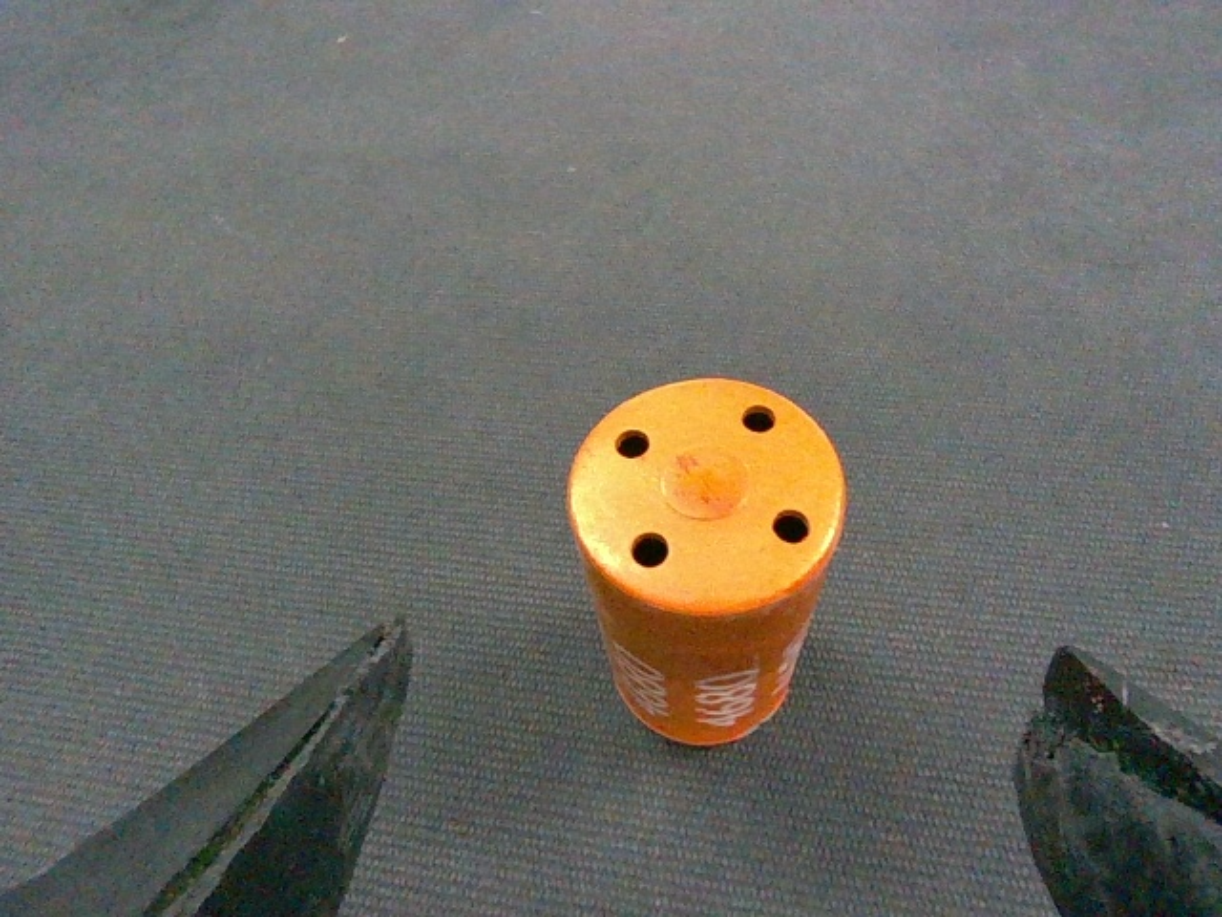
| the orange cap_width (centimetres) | 4.1 |
